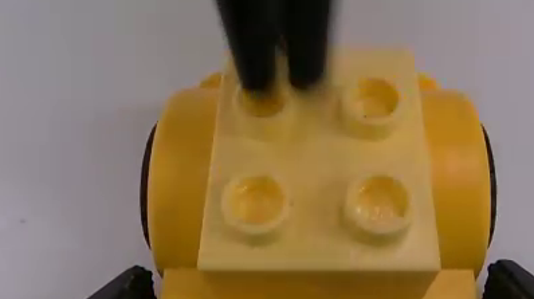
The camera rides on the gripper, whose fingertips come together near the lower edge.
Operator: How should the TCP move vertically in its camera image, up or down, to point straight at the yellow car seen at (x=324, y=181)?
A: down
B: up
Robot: B
